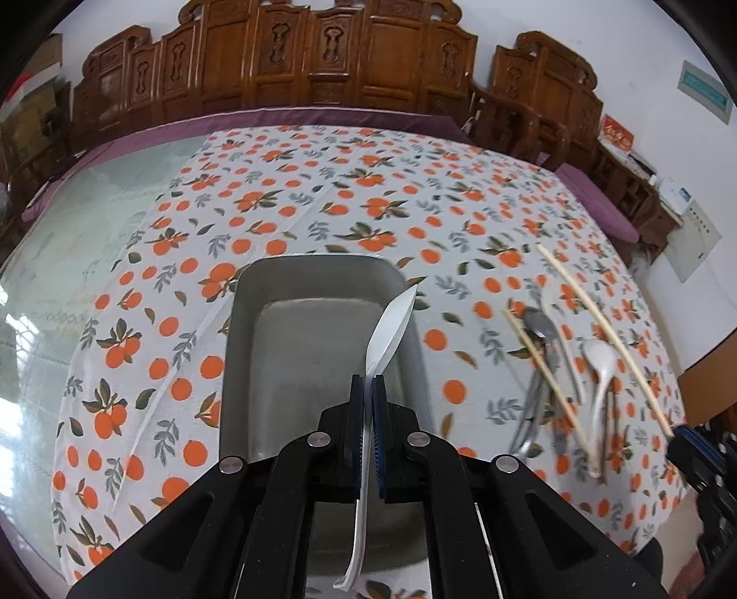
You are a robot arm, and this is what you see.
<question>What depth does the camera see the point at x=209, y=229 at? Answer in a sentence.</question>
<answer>The picture puts the point at x=209, y=229 at a depth of 0.289 metres.</answer>
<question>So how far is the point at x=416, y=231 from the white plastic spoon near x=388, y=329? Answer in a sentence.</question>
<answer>The vector from the point at x=416, y=231 to the white plastic spoon near x=388, y=329 has a length of 0.221 metres.</answer>
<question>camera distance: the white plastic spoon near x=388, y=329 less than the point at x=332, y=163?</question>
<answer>Yes</answer>
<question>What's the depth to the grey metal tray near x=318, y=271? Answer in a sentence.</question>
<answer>Looking through the camera, the grey metal tray near x=318, y=271 is about 0.221 metres away.</answer>
